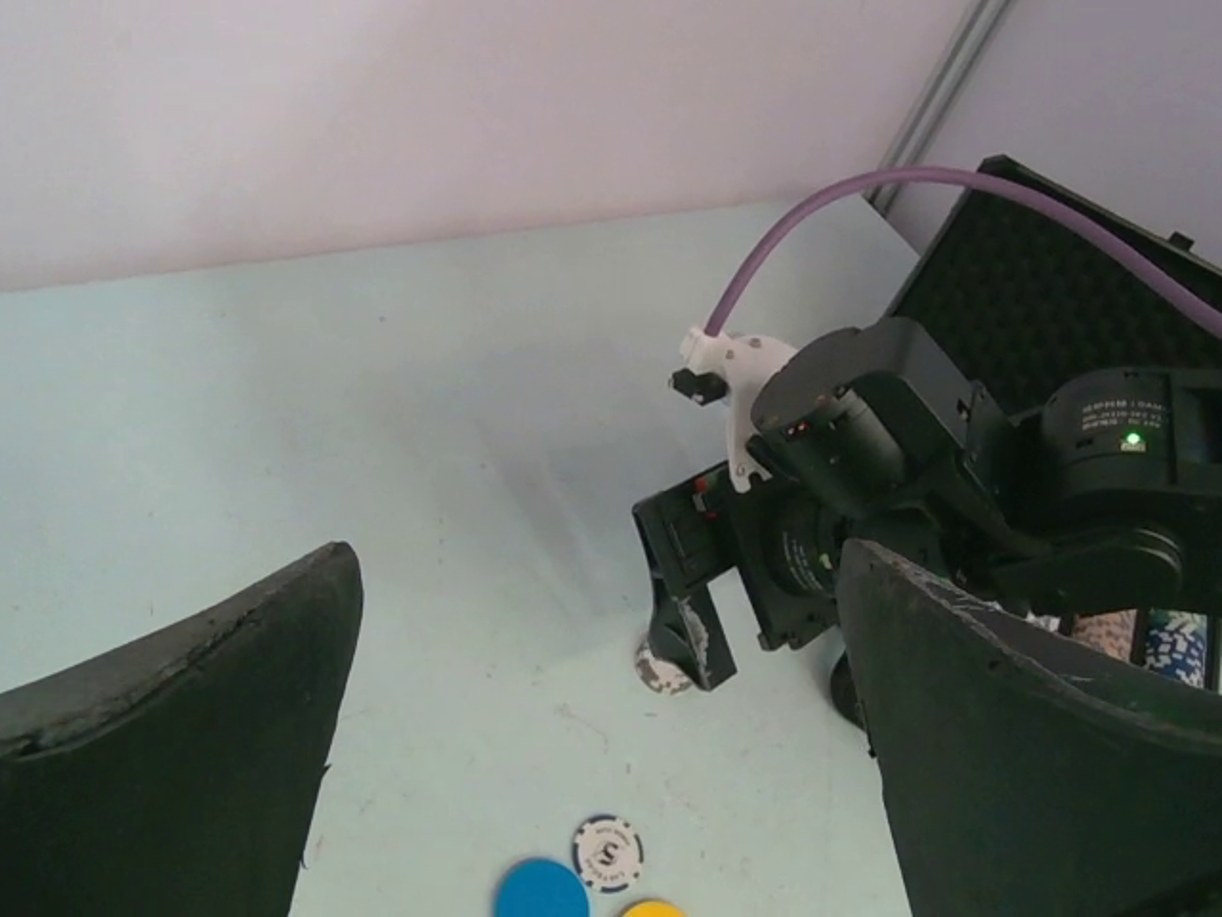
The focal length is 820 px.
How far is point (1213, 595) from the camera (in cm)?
26.7
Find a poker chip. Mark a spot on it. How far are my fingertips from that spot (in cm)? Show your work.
Where the fingertips would meet: pixel (597, 560), depth ≈ 14.9 cm
Poker chip: pixel (610, 858), depth ≈ 45.0 cm
Ahead = object depth - fingertip depth = 45.0 - 14.9 = 30.1 cm
Right of the fingertips ≈ 0.4 cm
Down from the fingertips ≈ 20.1 cm
Total distance = sqrt(ahead^2 + right^2 + down^2) = sqrt(30.1^2 + 0.4^2 + 20.1^2) = 36.2 cm
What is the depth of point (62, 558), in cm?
48.1
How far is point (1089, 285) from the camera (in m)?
0.656
